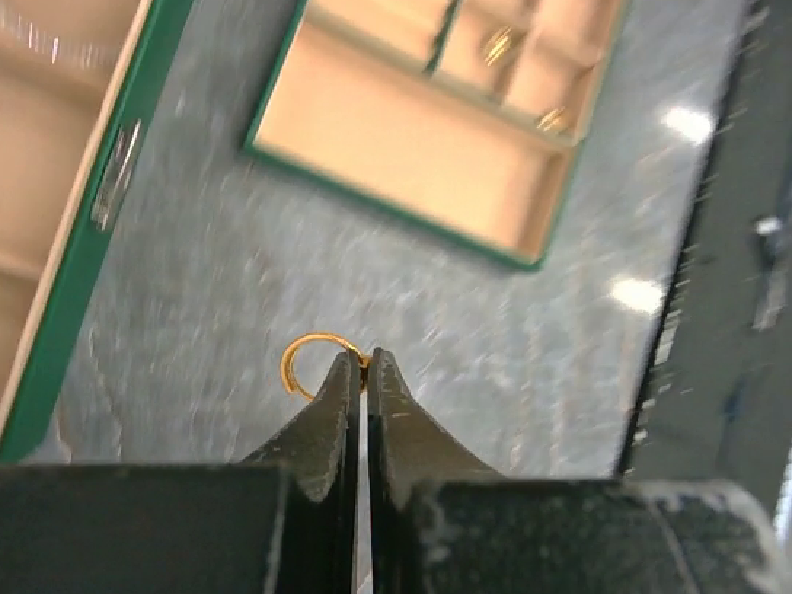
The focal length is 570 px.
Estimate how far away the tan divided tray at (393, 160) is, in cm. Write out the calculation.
Actual span ≈ 15.8 cm
Edges: (297, 9), (592, 109)
Apparent span = √((592 − 297)² + (109 − 9)²) = 311 px
Distance = focal length × actual span / apparent span = 570 × 15.8 / 311 = 29.0 cm
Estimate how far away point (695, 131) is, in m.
0.338
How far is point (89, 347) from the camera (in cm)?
24.9
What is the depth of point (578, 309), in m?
0.317
